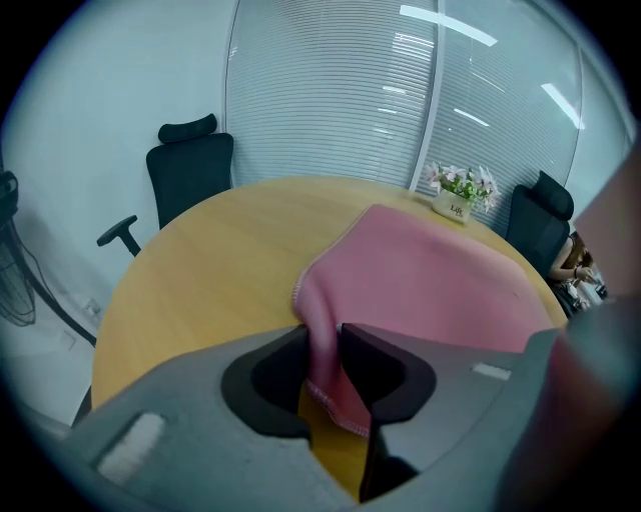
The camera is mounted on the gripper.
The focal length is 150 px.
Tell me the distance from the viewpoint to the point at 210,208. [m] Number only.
0.284
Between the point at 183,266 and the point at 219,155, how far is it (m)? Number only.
0.871
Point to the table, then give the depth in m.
220,260, 0.166m
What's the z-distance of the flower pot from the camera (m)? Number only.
0.353
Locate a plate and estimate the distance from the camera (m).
no plate visible
